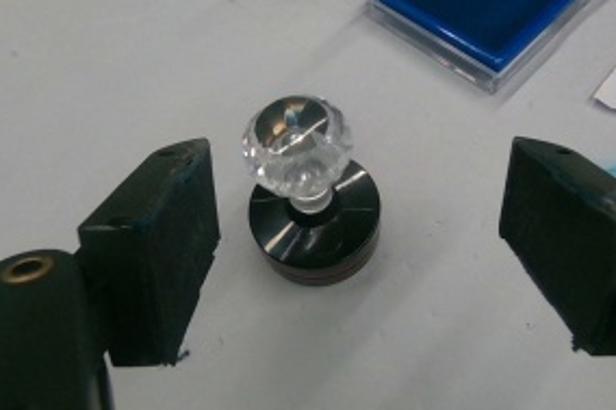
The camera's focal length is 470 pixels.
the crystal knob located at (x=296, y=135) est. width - 3.2 cm
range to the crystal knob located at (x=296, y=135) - 14.2 cm
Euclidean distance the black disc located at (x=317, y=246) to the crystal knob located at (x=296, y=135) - 5.1 cm
